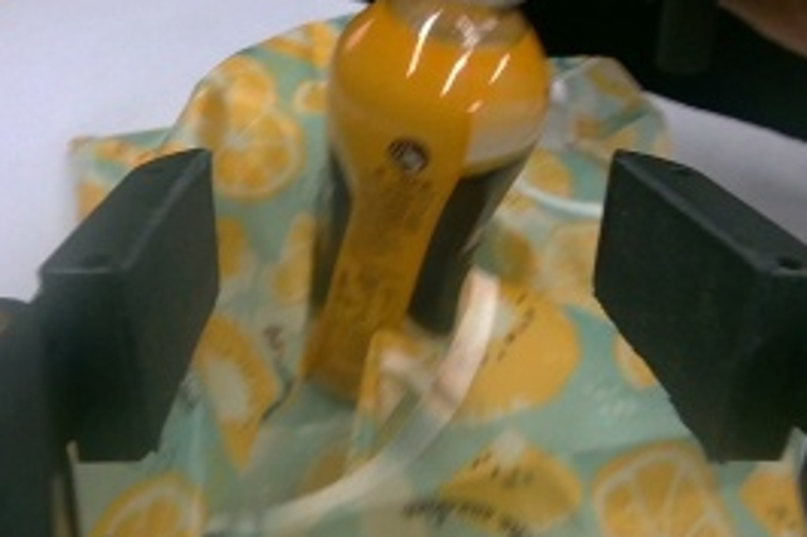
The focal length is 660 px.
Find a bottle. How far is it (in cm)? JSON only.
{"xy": [441, 68], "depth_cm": 15.4}
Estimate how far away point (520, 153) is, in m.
0.169
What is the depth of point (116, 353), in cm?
7.3
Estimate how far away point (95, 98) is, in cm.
35.5
